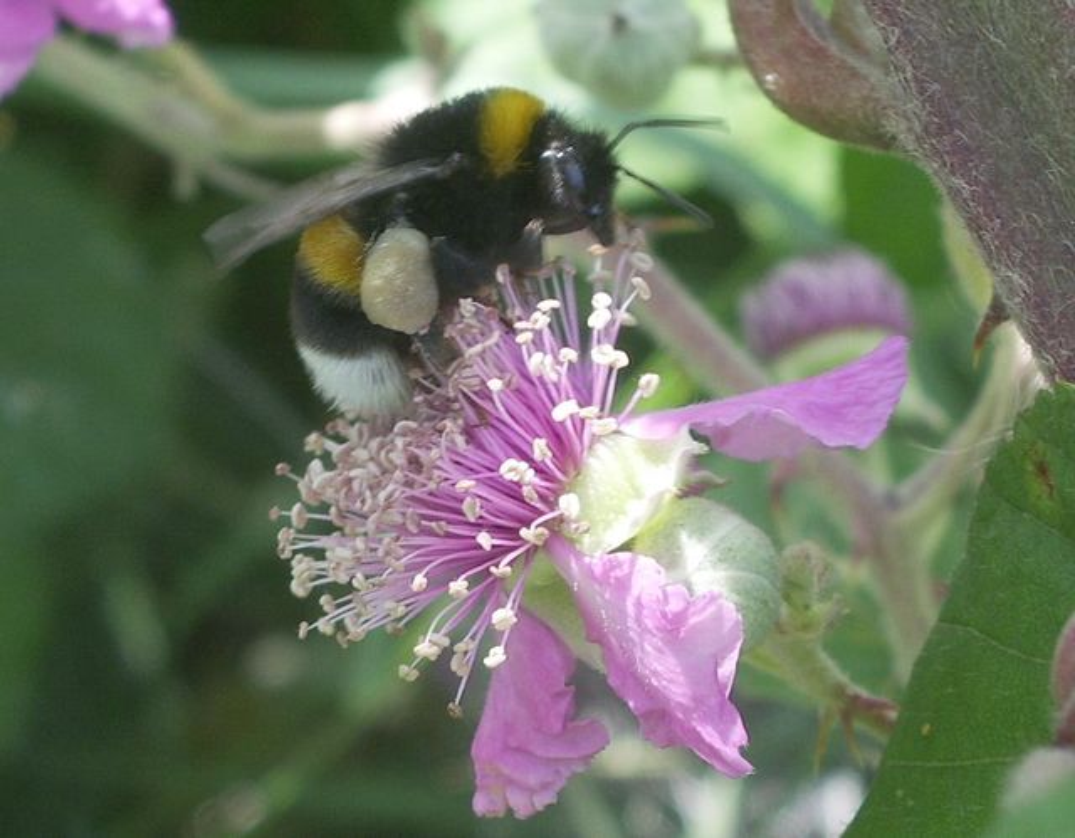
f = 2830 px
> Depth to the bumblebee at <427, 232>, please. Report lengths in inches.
3.9
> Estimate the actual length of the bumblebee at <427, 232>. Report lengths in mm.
16
